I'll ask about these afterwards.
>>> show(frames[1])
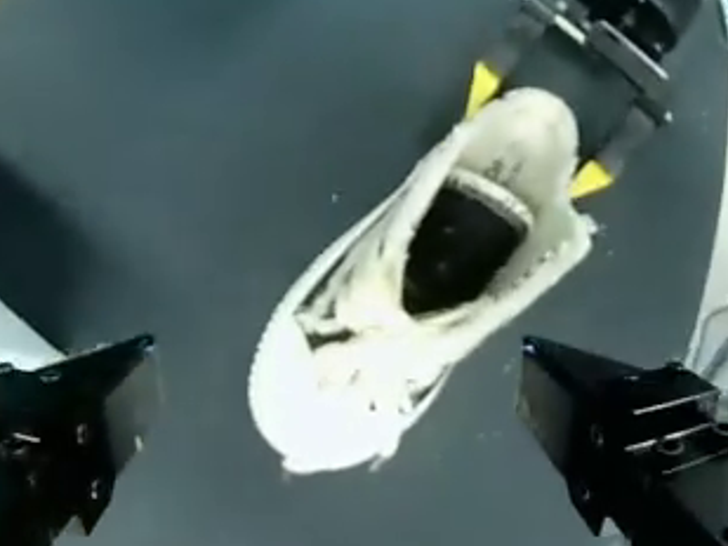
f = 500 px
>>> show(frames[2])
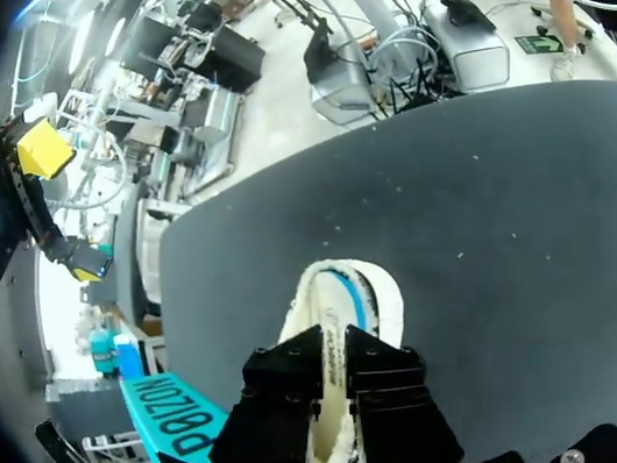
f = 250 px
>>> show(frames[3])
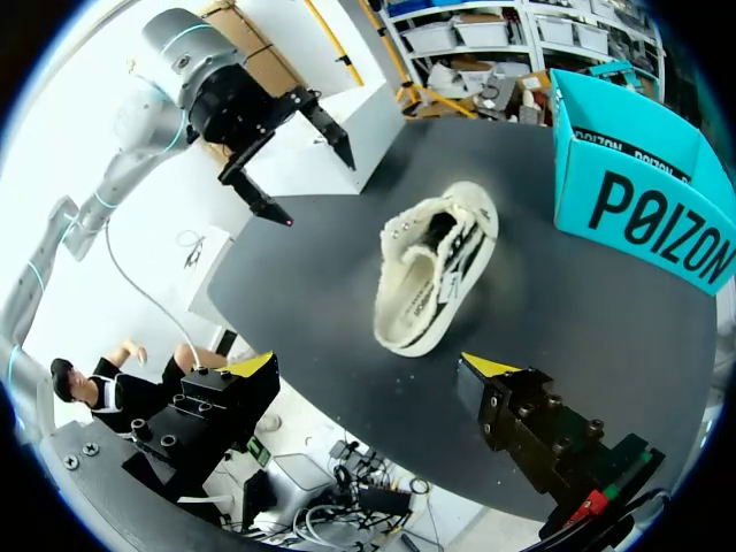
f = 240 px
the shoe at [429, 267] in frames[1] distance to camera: 29.5 cm
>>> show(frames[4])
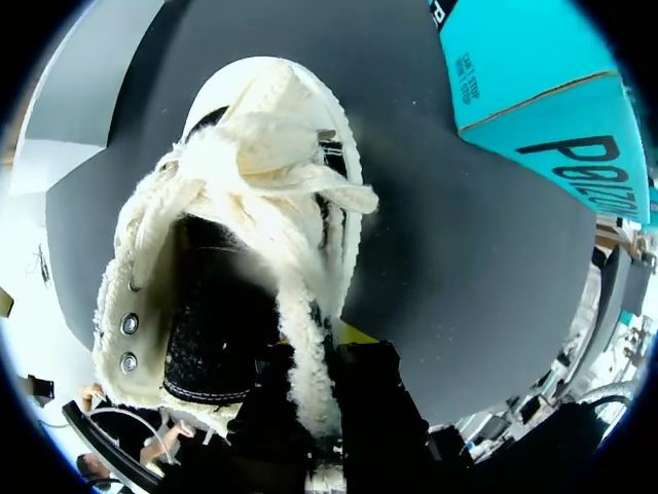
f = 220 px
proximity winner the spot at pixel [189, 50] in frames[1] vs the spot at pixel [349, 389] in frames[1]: the spot at pixel [349, 389] in frames[1]
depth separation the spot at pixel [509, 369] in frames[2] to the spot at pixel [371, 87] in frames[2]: 71.4 cm
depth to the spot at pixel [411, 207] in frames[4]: 15.6 cm
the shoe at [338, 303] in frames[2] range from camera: 15.6 cm
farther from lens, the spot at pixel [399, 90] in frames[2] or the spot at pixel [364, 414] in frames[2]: the spot at pixel [399, 90] in frames[2]
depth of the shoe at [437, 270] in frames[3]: 23.8 cm
